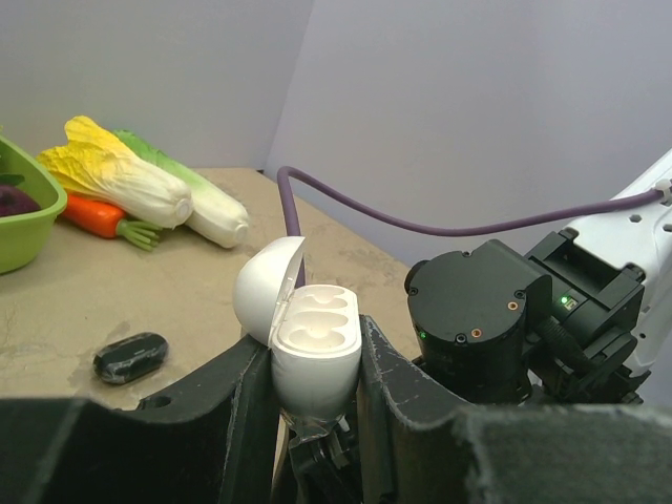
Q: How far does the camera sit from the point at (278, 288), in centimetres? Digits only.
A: 11.0
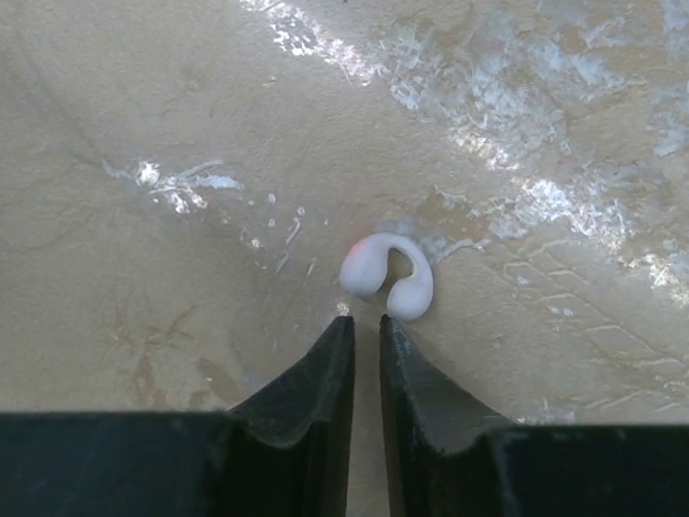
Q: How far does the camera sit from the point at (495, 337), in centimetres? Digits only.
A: 15.5
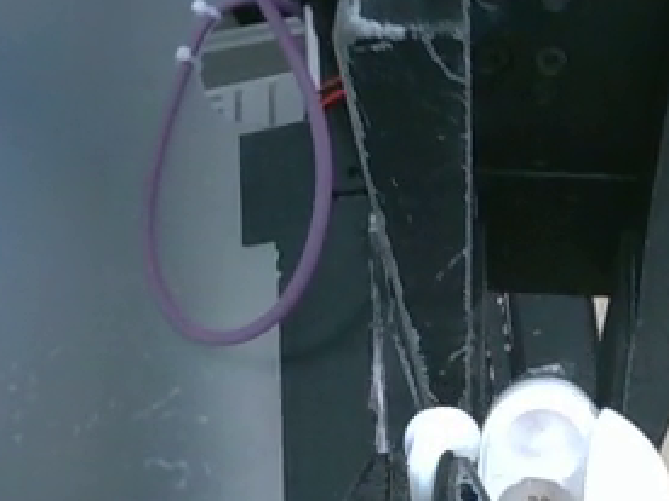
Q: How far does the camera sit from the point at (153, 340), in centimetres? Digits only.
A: 48.3
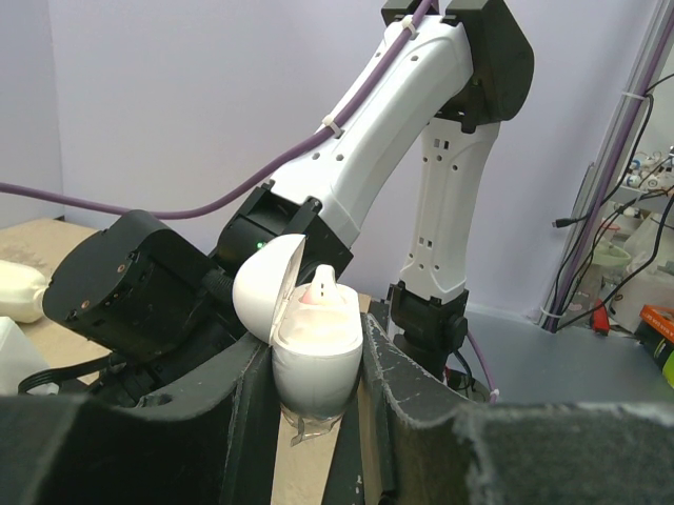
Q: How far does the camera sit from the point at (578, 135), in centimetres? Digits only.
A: 67.2
